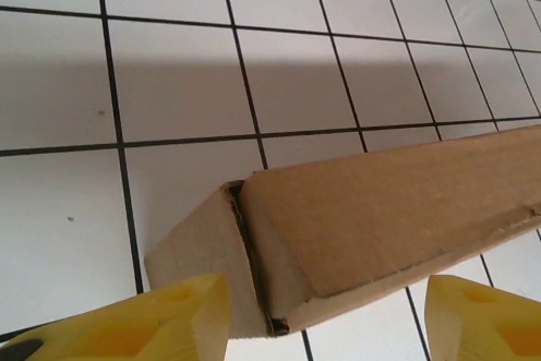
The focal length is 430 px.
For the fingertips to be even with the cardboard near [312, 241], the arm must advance 40 mm.
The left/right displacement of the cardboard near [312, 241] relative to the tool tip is 4 mm to the left.
